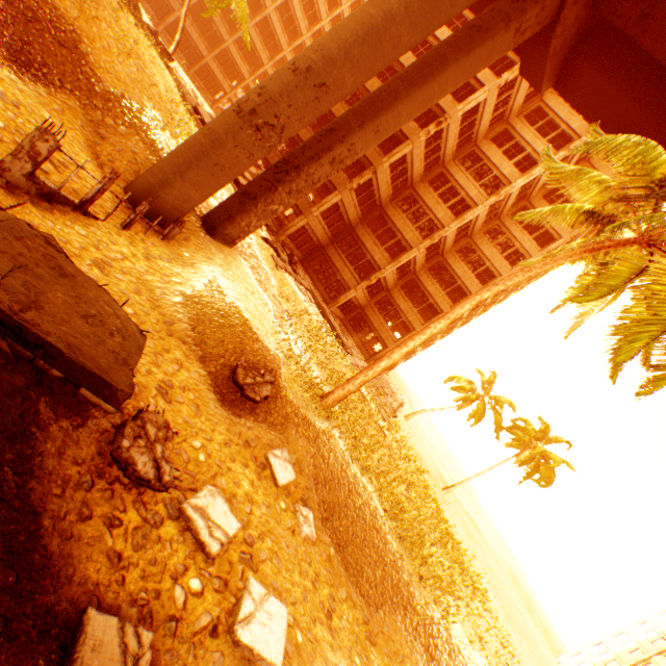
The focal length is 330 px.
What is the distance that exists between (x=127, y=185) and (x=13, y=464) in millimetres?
9986

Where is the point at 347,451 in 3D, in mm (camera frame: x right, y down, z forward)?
(462, 3885, 10953)

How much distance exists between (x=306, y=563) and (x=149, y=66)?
738 inches

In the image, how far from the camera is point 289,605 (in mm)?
5754

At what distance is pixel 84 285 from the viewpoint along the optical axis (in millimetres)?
5383

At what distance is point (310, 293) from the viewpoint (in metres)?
22.9

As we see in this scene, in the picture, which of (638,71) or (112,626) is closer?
(112,626)

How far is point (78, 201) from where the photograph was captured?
8.23 m

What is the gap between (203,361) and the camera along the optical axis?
8406mm

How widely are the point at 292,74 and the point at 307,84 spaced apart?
49 cm

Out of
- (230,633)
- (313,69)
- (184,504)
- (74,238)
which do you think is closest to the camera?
(230,633)

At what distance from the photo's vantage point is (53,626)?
3094 millimetres

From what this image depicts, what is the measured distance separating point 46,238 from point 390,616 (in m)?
11.5

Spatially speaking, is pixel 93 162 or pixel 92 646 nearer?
pixel 92 646

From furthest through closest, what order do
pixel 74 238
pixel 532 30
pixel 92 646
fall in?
pixel 532 30 → pixel 74 238 → pixel 92 646

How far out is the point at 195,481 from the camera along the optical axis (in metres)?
5.76

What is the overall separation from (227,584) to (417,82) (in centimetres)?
1530

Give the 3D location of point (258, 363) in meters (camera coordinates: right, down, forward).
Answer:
(-2.12, 0.88, 9.51)

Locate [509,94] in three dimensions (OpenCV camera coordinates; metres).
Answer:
(12.86, -17.41, 24.28)

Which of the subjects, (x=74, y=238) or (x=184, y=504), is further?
(x=74, y=238)

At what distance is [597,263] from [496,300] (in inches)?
1255

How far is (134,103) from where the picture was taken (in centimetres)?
1222

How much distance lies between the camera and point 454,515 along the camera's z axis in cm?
3256
